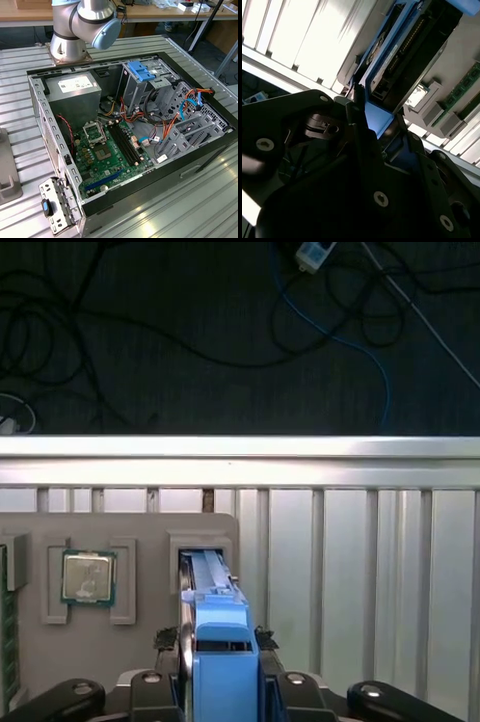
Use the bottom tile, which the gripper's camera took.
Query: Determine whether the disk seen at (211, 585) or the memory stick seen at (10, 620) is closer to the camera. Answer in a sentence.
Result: The disk is the nearer one.
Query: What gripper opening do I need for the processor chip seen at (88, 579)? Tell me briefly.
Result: Looks like 3.5 centimeters.
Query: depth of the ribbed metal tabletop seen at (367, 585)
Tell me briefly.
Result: Roughly 29.9 centimeters.
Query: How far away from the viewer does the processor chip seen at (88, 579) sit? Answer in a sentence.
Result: It's about 27.7 centimeters away.
